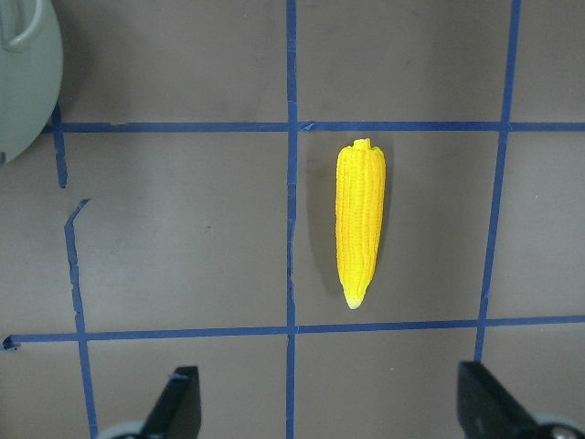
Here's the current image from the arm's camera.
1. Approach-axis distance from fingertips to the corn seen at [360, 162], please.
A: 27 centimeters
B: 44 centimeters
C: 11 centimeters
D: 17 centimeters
A
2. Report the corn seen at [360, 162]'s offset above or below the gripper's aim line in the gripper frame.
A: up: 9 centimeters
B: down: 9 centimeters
A
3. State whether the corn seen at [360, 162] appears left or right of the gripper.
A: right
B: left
A
